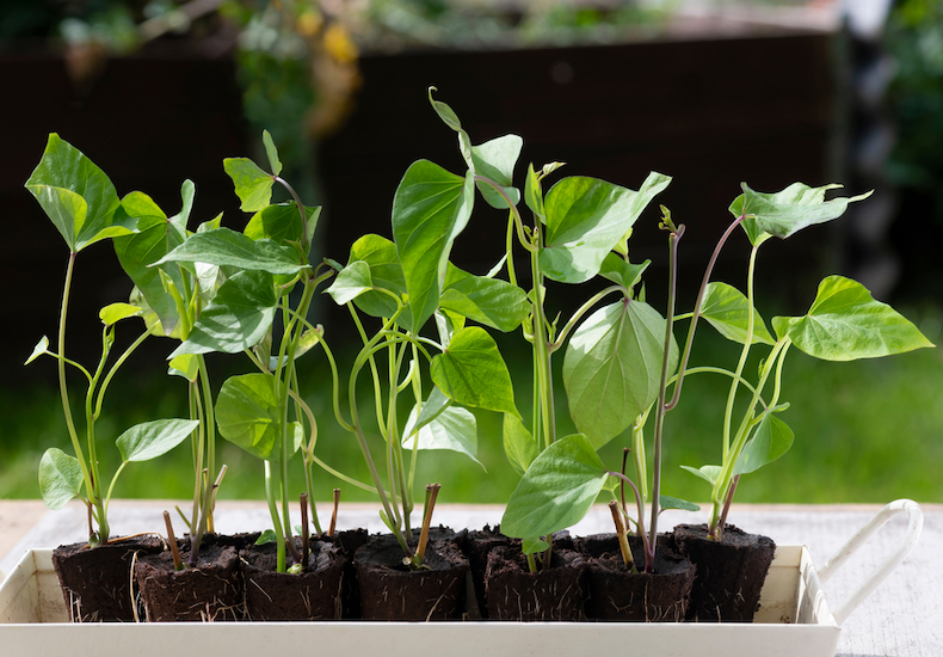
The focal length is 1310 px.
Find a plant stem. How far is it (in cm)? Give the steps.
Position in the image: (660, 395)
Opposite edges: (648, 570), (682, 223)
Apparent size = √((682 − 648)² + (570 − 223)²) = 349 px
Real size ≈ 16.6 cm
Distance from the camera = focal length × real size ÷ apparent size = 1310 × 16.6 ÷ 349 = 62.3 cm
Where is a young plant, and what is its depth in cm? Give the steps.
Position in the image: (595, 344)
Opposite edges: (548, 563), (559, 165)
Apparent size = √((559 − 548)² + (563 − 165)²) = 398 px
Real size ≈ 19.4 cm
Distance from the camera = focal length × real size ÷ apparent size = 1310 × 19.4 ÷ 398 = 63.9 cm
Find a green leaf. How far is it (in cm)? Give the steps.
Position in the image: (429, 231)
Opposite edges: (415, 330), (437, 165)
Apparent size = √((437 − 415)² + (330 − 165)²) = 166 px
Real size ≈ 7.4 cm
Distance from the camera = focal length × real size ÷ apparent size = 1310 × 7.4 ÷ 166 = 58.4 cm
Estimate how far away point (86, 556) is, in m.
0.701
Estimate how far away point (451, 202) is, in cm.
59.2
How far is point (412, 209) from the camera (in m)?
0.585
